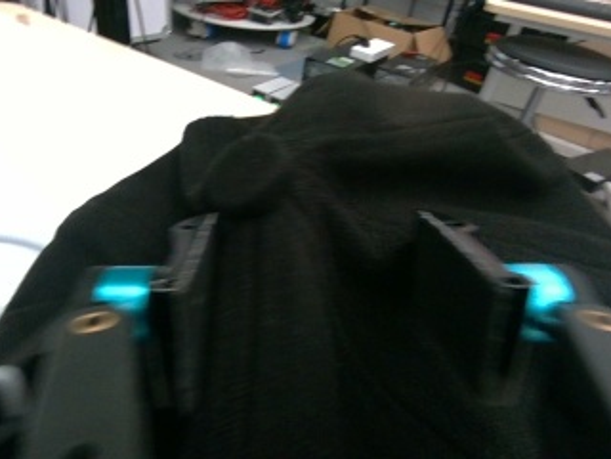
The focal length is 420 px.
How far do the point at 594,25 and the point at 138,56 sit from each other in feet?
3.594

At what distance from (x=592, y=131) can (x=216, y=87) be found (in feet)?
7.340

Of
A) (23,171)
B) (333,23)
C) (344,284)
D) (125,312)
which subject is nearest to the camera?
(125,312)

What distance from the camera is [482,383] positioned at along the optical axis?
0.078 metres

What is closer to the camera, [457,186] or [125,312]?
[125,312]

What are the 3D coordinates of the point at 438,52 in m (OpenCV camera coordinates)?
(0.752, -1.008, 2.418)

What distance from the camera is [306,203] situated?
0.112 meters

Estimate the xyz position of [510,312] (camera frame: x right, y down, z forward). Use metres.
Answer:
(0.035, 0.014, 0.074)

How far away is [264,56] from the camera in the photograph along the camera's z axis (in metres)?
2.501

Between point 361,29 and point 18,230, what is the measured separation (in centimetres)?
245.6

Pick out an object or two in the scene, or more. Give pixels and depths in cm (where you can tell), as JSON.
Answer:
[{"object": "hat", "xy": [367, 123]}, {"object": "fabric", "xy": [314, 224], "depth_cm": 10.7}]

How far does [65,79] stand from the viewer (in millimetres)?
352

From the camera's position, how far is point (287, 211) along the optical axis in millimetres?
109

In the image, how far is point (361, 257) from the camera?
10.2 cm

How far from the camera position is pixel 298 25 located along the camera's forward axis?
2.677 meters

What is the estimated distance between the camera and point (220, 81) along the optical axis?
6.841ft

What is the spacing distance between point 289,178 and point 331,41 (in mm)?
2607

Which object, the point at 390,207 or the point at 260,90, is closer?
the point at 390,207
